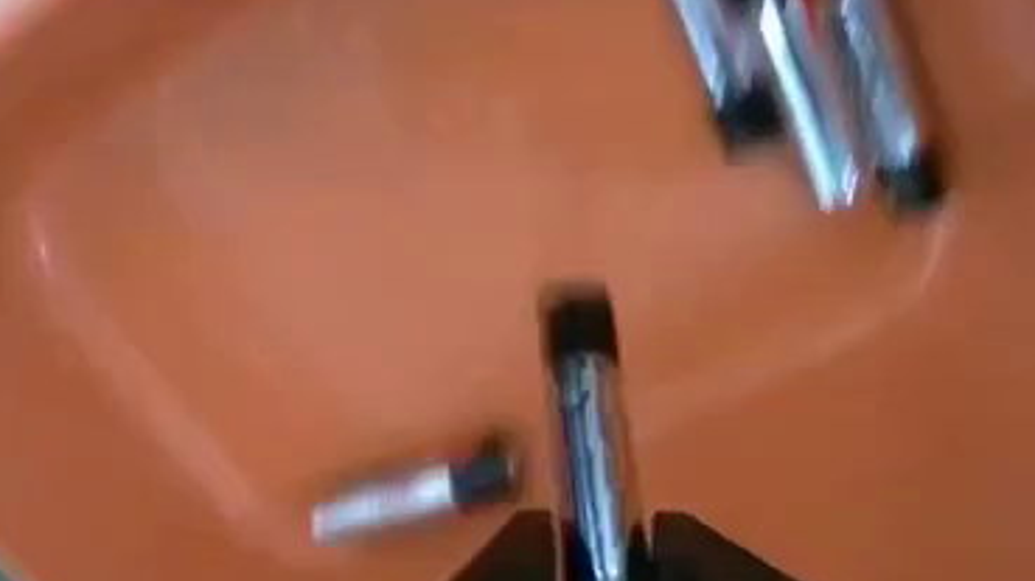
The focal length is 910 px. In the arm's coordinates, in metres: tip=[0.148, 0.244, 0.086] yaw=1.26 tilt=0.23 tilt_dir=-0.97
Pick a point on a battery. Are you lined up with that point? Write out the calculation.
Battery: pixel (584, 447)
Spot straight below the gripper: (609, 536)
Offset right in the image ~ -0.003 m
Offset up in the image ~ 0.010 m
Image right, in the arm's axes = (cos(yaw), sin(yaw)) = (cos(1.26), sin(1.26)) = (0.306, 0.952)
Image up, in the arm's axes = (-sin(yaw), cos(yaw)) = (-0.952, 0.306)
Move = offset right * image right + offset up * image up = -0.003 * (0.306, 0.952) + 0.010 * (-0.952, 0.306) = (-0.010, 0.000) m
New position = tip + move = (0.148, 0.244) + (-0.010, 0.000) = (0.138, 0.244) m
Length of the move = sqrt((-0.010)**2 + 0.000**2) = 0.010 m
Lined up (within 0.02 m)? 0.010 < 0.02, so yes
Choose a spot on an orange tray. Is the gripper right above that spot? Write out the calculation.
Orange tray: pixel (293, 239)
Spot straight below the gripper: (609, 536)
Offset right in the image ~ -0.070 m
Offset up in the image ~ 0.002 m
Image right, in the arm's axes = (cos(yaw), sin(yaw)) = (cos(1.26), sin(1.26)) = (0.306, 0.952)
Image up, in the arm's axes = (-sin(yaw), cos(yaw)) = (-0.952, 0.306)
Move = offset right * image right + offset up * image up = -0.070 * (0.306, 0.952) + 0.002 * (-0.952, 0.306) = (-0.023, -0.066) m
New position = tip + move = (0.148, 0.244) + (-0.023, -0.066) = (0.125, 0.178) m
Length of the move = sqrt((-0.023)**2 + (-0.066)**2) = 0.070 m
Lined up (within 0.02 m)? 0.070 >= 0.02, so no
